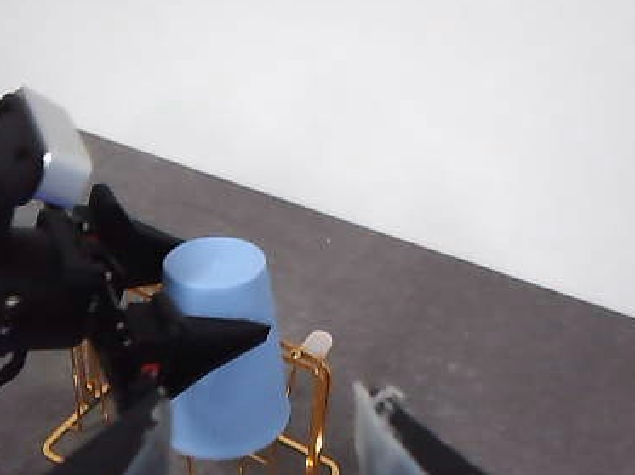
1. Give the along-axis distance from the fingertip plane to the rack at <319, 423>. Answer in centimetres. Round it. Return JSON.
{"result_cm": 35}
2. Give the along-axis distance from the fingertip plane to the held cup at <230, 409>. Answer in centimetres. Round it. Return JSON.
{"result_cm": 25}
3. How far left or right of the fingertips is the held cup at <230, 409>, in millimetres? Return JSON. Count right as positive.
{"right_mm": -25}
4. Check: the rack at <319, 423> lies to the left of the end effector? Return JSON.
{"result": false}
